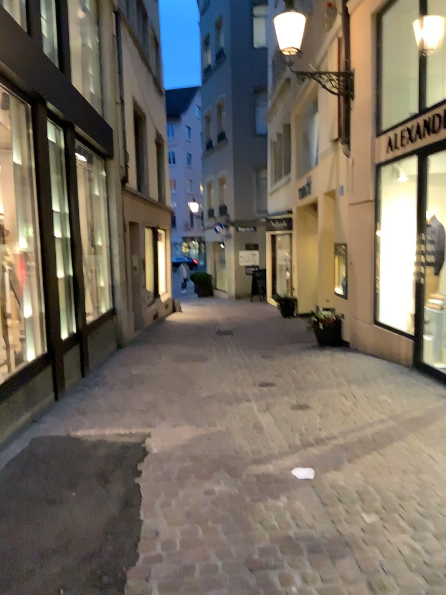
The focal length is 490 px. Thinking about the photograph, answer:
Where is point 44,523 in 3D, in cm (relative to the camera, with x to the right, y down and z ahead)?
(-94, 122, 261)

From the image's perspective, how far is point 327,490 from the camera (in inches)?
115

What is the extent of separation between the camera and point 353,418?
4.21 metres

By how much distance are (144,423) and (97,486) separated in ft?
4.14

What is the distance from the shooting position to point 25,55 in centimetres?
407

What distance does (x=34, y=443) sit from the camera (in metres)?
3.79

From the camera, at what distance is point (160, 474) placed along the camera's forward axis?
3.19 metres

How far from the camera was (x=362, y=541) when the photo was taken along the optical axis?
2.39 meters

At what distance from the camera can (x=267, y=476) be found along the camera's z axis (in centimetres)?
312

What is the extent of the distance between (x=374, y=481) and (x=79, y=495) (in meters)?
1.79

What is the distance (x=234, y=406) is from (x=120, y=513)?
215cm

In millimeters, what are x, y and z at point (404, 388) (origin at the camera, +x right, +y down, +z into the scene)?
(1822, 971, 4945)

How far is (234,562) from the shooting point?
2.25m

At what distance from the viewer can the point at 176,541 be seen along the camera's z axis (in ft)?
7.89

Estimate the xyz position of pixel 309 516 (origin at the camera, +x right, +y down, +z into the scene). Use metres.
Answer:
(0.46, 1.20, 2.63)
